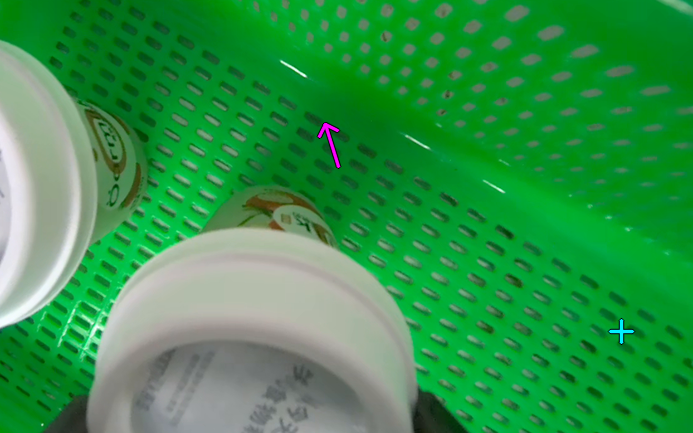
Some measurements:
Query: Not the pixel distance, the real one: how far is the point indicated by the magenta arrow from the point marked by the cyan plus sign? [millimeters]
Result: ~132 millimeters
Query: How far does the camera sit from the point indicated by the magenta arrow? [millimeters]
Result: ~164 millimeters
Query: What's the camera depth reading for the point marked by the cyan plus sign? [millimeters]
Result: ~188 millimeters
